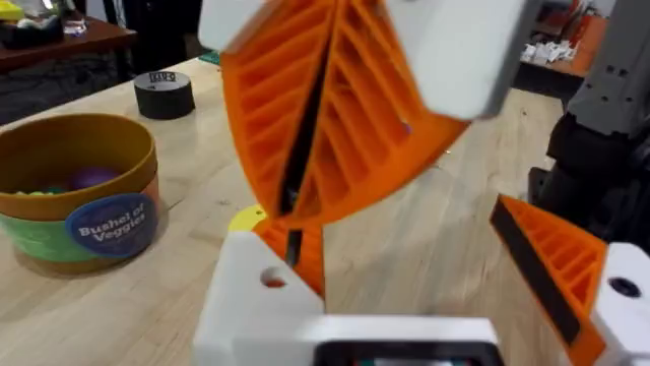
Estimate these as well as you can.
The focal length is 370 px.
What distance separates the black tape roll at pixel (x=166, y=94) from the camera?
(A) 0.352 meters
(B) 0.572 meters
(B) 0.572 meters
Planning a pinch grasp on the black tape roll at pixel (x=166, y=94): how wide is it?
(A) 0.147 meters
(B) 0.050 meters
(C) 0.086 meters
(C) 0.086 meters
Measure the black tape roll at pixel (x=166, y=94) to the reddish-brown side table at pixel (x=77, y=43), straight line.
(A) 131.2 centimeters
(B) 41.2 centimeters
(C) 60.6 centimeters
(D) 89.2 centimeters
(D) 89.2 centimeters
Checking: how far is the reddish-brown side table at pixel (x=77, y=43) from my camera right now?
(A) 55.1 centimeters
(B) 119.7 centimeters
(B) 119.7 centimeters
